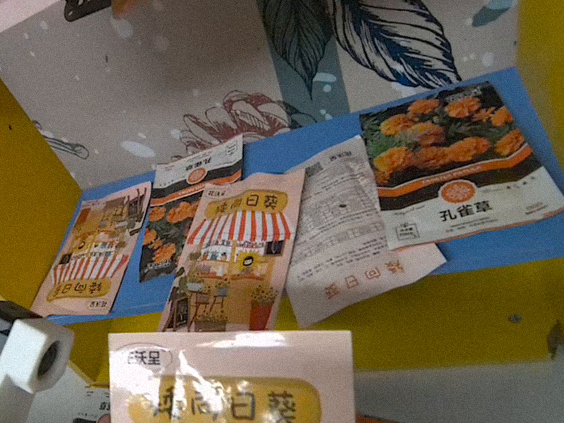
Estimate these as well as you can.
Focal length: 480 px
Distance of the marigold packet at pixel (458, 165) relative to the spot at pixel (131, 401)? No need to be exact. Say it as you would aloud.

Thirty-two centimetres

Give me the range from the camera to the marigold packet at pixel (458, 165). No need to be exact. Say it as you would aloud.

Forty-four centimetres

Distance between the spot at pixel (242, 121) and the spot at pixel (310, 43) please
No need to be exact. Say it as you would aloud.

Fifteen centimetres

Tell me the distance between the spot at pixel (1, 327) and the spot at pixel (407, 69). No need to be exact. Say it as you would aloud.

Fifty-eight centimetres

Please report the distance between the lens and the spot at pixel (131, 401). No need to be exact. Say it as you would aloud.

Twenty-two centimetres

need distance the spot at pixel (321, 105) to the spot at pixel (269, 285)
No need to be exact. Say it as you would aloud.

Thirty-seven centimetres

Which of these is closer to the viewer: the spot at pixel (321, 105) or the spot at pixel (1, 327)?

The spot at pixel (1, 327)

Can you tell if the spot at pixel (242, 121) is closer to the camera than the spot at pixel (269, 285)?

No

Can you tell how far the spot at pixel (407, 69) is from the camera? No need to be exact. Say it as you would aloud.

Sixty-seven centimetres

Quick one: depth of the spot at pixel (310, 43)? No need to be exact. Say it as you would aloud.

Sixty-seven centimetres

